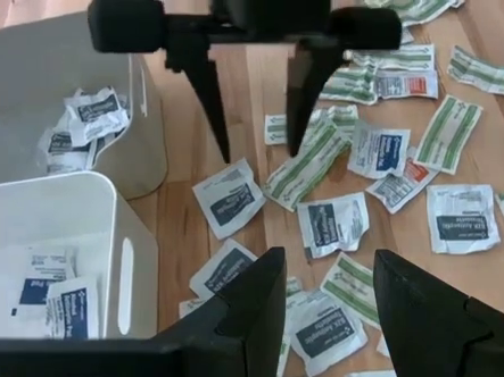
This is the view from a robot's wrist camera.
[INFO] sensor-to-white bin seen at (63,210) distance (inches): 10.0
[INFO] the white bin seen at (63,210) lateral offset relative to the gripper (inches; use signs: + is right): -7.0
